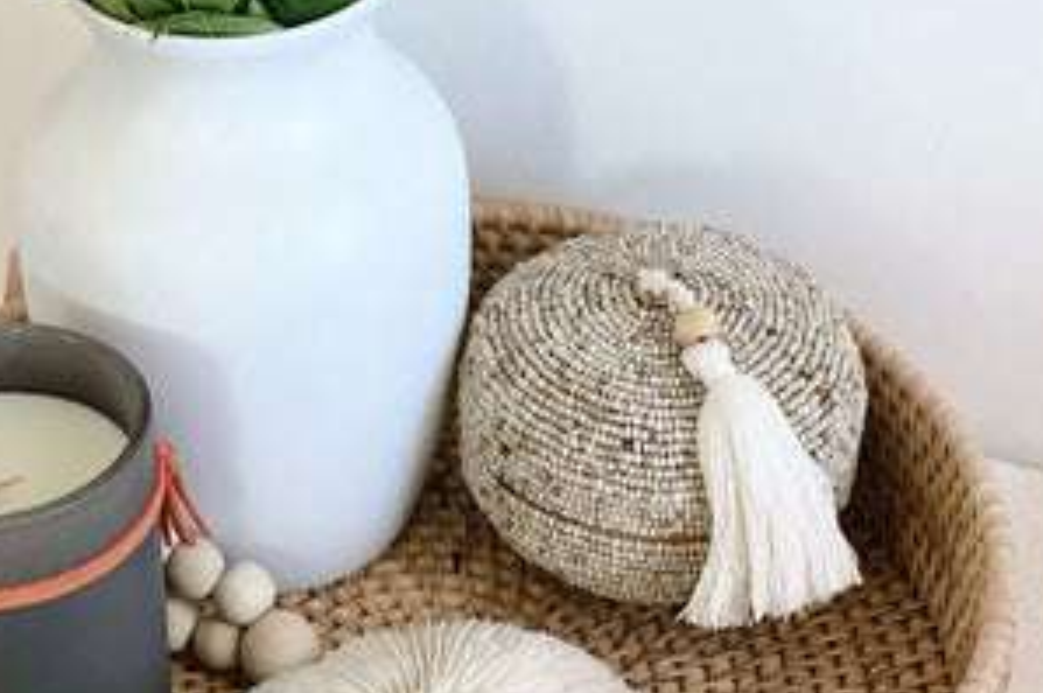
Operator: To pick up the white ceramic vase near x=260, y=267, how wide is it across?
1. 3 inches
2. 6 inches
3. 2 inches
Robot: 2.
Operator: How far is the gray candle jar near x=29, y=663 to the white ceramic vase near x=260, y=267?
1. 10 inches
2. 17 inches
3. 6 inches
4. 29 inches
Robot: 3.
Operator: Tell me the distance from the viewpoint to the gray candle jar near x=29, y=663.
1. 29 inches
2. 58 inches
3. 41 inches
4. 21 inches
Robot: 3.
